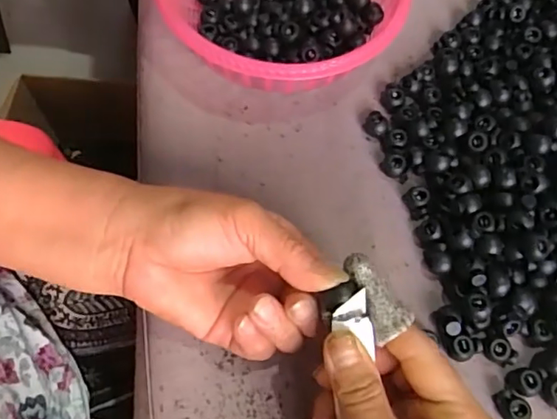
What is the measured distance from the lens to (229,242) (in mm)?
261

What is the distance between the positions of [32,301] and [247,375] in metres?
0.179

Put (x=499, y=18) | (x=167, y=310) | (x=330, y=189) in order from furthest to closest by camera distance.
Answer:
(x=499, y=18)
(x=330, y=189)
(x=167, y=310)

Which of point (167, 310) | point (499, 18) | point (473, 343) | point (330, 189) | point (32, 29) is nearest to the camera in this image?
point (167, 310)

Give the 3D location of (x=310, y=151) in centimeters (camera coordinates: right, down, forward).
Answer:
(2.2, -4.0, 36.9)

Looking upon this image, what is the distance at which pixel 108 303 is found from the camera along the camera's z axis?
414mm

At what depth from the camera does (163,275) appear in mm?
269

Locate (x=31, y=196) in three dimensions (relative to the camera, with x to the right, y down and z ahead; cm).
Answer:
(-12.6, -0.6, 27.6)

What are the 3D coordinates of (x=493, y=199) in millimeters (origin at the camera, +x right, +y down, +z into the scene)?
(131, -6, 334)

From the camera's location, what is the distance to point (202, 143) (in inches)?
14.37

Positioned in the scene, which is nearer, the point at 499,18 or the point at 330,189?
the point at 330,189

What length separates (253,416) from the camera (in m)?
0.296

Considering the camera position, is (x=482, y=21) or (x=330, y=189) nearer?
(x=330, y=189)

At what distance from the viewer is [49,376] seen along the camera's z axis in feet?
1.191

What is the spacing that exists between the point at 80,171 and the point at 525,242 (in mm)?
254

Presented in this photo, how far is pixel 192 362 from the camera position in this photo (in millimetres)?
303

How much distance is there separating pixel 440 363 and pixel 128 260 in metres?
0.155

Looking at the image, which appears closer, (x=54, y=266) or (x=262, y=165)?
(x=54, y=266)

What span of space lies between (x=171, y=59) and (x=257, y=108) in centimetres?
7.2

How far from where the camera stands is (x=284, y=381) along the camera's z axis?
0.302m

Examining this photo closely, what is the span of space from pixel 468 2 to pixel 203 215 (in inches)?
12.00

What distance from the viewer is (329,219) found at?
0.349m

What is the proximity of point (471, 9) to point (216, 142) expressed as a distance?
233 mm
